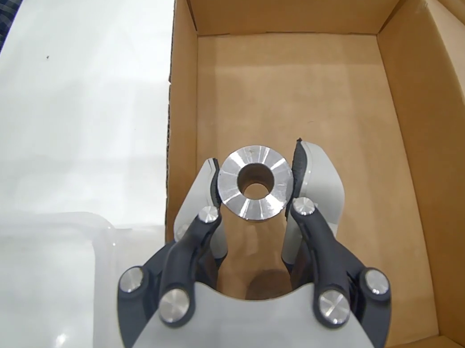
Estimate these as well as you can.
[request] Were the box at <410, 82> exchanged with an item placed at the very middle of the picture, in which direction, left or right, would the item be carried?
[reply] right
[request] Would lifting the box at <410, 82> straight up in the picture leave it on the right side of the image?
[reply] yes
